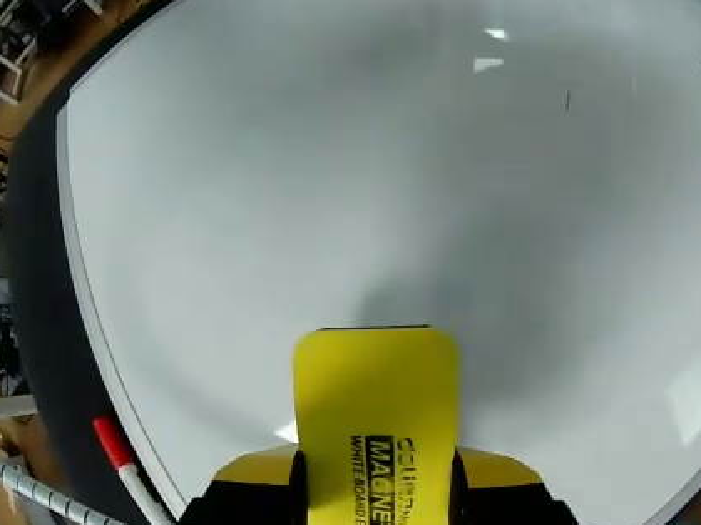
Range to the eraser at (373, 457)? No need to be exact.

4 in

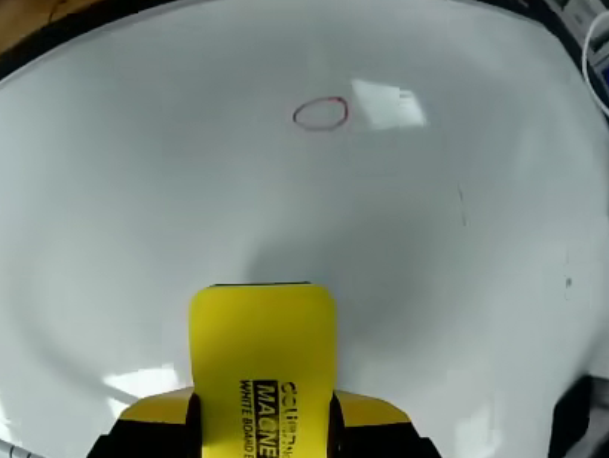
Range to the spot at pixel (250, 318)? No need to be exact.

3 in

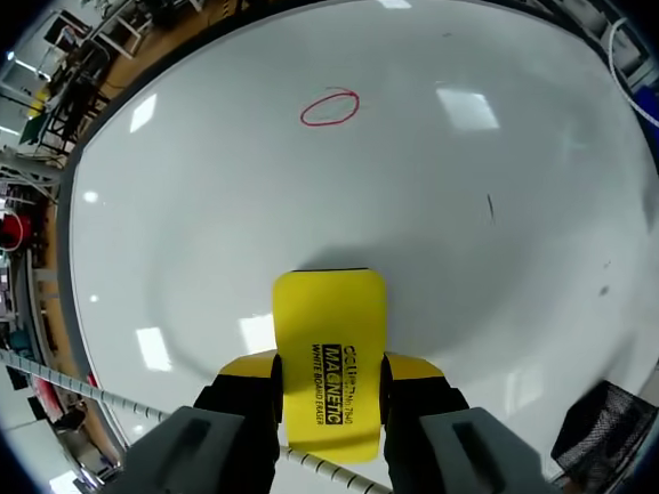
Range to the eraser at (330, 359)? No need to be exact.

4 in

